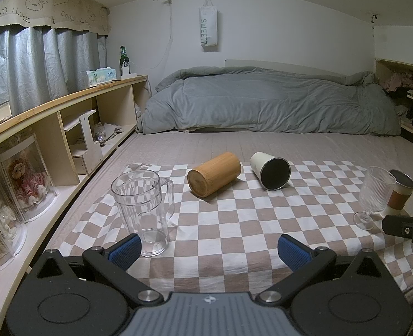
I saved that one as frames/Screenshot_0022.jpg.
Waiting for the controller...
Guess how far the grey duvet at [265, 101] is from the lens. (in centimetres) 112.9 centimeters
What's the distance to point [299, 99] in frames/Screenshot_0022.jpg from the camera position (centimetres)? 116.8 centimeters
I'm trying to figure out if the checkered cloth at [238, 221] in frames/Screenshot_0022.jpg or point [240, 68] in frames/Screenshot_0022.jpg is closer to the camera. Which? the checkered cloth at [238, 221] in frames/Screenshot_0022.jpg
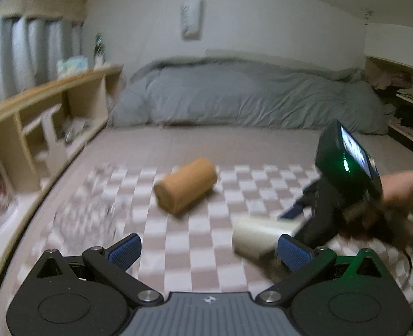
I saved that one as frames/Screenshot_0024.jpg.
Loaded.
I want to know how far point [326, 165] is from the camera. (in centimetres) 16.1 centimeters
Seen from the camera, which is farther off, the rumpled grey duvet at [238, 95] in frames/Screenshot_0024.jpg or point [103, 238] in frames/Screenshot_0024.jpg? the rumpled grey duvet at [238, 95] in frames/Screenshot_0024.jpg
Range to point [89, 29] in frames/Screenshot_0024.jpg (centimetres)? 102.9 centimeters
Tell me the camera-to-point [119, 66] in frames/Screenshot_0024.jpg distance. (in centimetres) 115.7 centimeters
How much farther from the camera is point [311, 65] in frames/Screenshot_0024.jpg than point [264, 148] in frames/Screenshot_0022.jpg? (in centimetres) 37.6 centimeters
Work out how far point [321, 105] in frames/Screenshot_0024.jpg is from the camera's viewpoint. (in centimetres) 111.0 centimeters
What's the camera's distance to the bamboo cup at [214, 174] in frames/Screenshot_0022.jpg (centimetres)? 45.5 centimeters
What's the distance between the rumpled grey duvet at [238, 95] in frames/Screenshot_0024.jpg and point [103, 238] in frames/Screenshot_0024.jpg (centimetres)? 95.6 centimeters
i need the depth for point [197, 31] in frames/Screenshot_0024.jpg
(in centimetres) 110.2 centimeters
